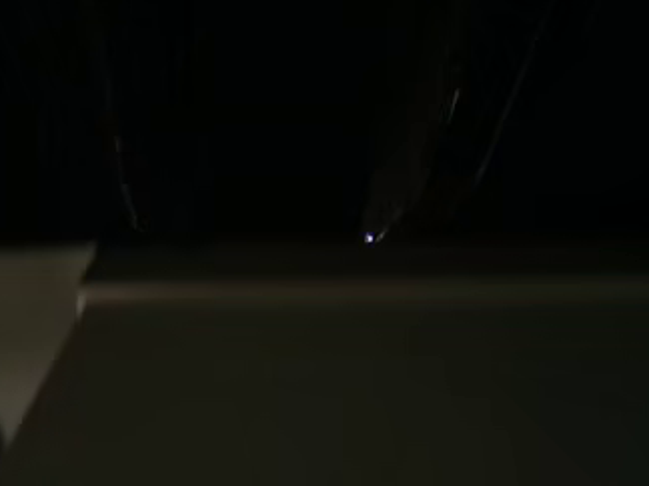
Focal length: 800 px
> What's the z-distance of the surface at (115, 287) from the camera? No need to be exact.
62cm
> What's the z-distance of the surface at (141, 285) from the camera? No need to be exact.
62cm
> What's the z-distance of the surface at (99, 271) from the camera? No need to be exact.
64cm
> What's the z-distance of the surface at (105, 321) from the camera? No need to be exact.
57cm
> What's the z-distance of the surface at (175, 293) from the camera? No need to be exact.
61cm
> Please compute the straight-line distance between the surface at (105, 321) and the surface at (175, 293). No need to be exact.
6cm
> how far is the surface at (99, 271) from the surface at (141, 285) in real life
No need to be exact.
5cm
